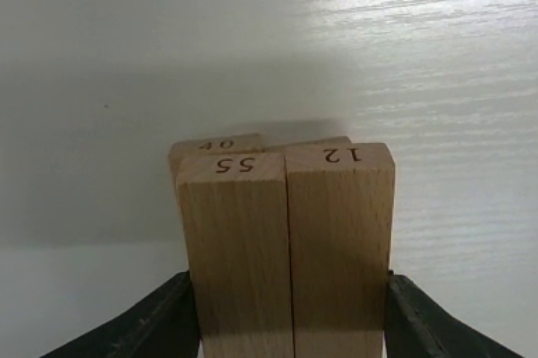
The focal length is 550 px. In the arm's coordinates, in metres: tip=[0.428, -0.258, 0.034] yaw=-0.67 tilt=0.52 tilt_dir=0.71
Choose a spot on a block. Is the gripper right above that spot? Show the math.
Block: pixel (232, 196)
Spot straight below the gripper: (291, 286)
Error right in the picture: about -0.014 m
Error up in the picture: about 0.031 m
Picture right, in the arm's axes = (cos(yaw), sin(yaw)) = (cos(-0.67), sin(-0.67)) = (0.784, -0.621)
Picture up, in the arm's axes = (-sin(yaw), cos(yaw)) = (0.621, 0.784)
Move = error right * picture right + error up * picture up = -0.014 * (0.784, -0.621) + 0.031 * (0.621, 0.784) = (0.008, 0.033) m
Target = tip + move = (0.428, -0.258) + (0.008, 0.033) = (0.436, -0.225) m
Distance to move = sqrt(0.008^2 + 0.033^2) = 0.034 m
Lined up (within 0.02 m)? 0.034 >= 0.02, so no
